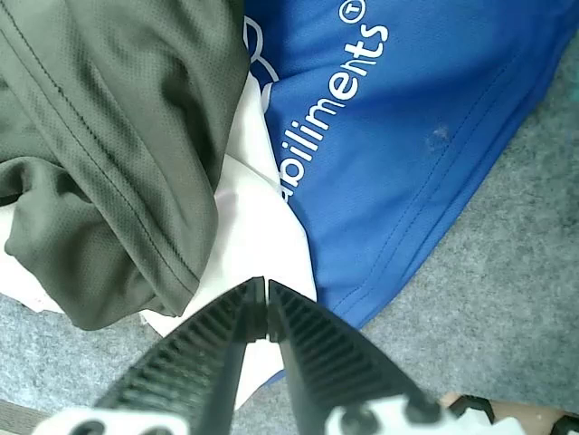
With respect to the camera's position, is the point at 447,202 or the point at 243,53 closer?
the point at 243,53

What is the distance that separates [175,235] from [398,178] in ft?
0.373

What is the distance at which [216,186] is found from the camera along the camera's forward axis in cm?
20.2

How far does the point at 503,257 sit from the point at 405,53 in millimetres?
115

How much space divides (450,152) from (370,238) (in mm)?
59

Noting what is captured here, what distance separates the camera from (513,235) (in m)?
0.211

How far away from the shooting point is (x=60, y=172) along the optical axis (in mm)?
171

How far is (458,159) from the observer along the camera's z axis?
0.202 m

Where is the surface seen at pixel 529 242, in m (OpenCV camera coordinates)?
(0.123, 0.012, 0.210)

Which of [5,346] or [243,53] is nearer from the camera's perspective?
[243,53]

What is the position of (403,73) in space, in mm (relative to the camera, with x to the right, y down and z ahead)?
(54, -68, 191)

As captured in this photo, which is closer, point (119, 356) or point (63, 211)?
point (63, 211)

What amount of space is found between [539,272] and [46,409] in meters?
0.317

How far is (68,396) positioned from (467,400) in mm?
251

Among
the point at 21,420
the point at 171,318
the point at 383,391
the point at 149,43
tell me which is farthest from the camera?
the point at 21,420

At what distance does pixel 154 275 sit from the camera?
19.0cm

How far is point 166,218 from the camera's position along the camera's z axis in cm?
18.9

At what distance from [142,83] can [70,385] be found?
217 millimetres

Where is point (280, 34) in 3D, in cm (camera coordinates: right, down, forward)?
(-0.4, -9.1, 20.2)

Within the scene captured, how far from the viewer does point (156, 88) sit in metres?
0.157

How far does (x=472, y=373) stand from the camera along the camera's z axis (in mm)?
226

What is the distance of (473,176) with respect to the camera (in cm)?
20.4

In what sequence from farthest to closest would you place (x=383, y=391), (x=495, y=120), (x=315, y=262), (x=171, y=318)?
(x=171, y=318) > (x=315, y=262) > (x=495, y=120) > (x=383, y=391)
